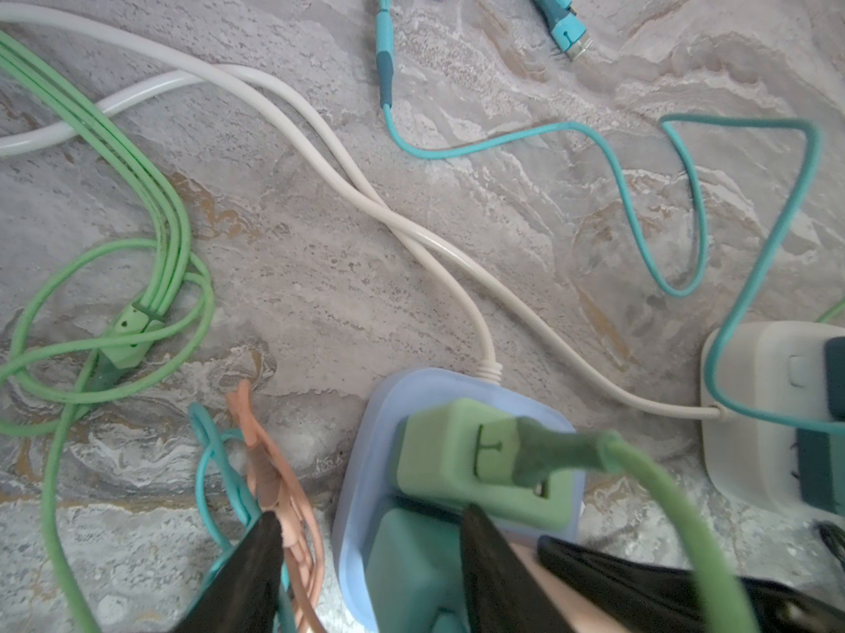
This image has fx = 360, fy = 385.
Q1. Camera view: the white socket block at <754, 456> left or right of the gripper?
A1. right

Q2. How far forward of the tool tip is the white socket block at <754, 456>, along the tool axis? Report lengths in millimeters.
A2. 71 millimeters

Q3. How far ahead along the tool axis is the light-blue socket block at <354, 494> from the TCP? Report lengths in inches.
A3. 1 inch

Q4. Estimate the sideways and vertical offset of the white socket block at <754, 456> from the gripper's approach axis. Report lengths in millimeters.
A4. 200 millimeters right / 51 millimeters down

